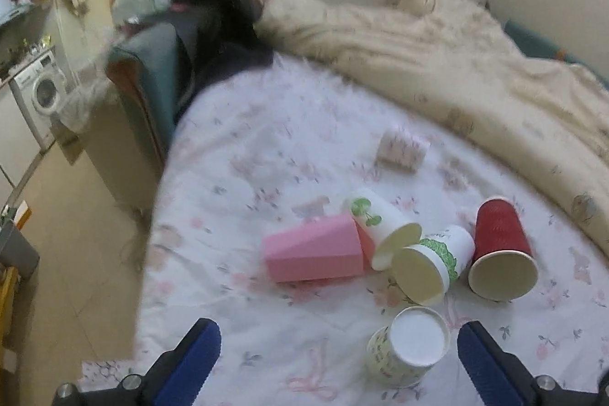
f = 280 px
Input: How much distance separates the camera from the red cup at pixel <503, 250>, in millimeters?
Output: 261
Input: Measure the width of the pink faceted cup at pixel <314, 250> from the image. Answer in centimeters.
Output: 6
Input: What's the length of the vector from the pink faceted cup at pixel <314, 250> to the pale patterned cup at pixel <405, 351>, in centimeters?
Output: 13
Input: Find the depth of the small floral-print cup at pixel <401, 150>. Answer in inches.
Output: 16
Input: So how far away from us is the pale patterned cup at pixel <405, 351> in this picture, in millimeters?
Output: 207
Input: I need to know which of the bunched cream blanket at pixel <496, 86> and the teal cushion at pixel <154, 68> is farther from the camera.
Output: bunched cream blanket
